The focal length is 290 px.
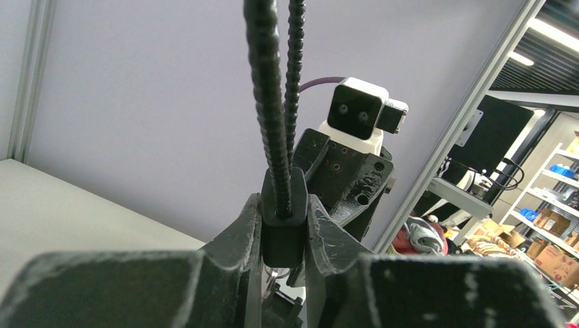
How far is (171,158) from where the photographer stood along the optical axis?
0.800 meters

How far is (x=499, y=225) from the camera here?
3.791 m

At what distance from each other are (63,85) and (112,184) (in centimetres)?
28.6

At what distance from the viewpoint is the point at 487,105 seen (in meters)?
0.812

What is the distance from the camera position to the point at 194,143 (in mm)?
787

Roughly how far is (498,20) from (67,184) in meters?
1.144

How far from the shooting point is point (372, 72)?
2.317ft

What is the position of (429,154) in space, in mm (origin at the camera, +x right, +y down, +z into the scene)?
(357, -25, 759)

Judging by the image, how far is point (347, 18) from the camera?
675mm

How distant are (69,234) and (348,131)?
0.681m

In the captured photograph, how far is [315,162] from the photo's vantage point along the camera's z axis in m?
0.222

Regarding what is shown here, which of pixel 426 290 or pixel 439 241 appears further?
pixel 439 241

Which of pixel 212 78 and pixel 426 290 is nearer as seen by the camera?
pixel 426 290

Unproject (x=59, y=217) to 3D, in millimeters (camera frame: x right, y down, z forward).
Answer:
(-528, 121, 661)

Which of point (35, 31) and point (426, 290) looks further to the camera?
point (35, 31)

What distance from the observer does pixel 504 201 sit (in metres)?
4.083

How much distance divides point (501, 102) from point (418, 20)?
34.9cm

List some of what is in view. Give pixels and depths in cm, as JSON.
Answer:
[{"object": "boxes", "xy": [558, 264], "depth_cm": 317.7}]
